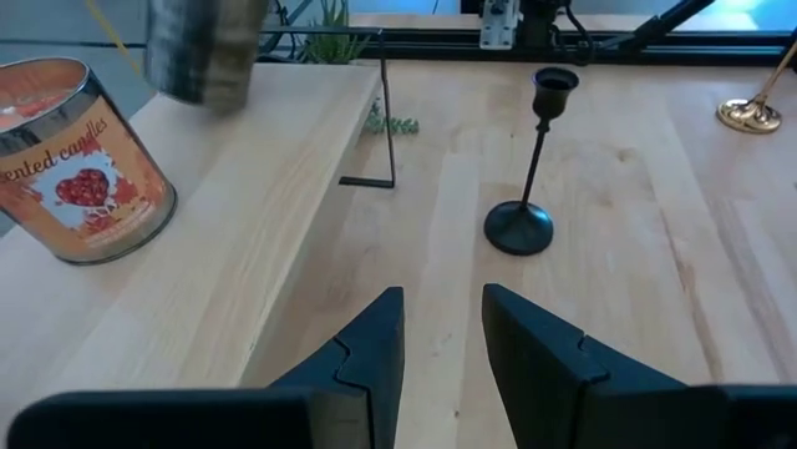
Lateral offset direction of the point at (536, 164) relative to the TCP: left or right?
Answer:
right
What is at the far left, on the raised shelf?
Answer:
It is a scented candle in a metal tin with an orange label.
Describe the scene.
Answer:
A dark two-fingered gripper reaches over a light wooden table holding slender candlesticks. On the left, a raised wooden shelf holds a tin with an orange label, and a blurry metallic cylinder is above it. Some greenery and dark metal equipment are visible toward the back.
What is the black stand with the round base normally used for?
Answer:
Holding a candle
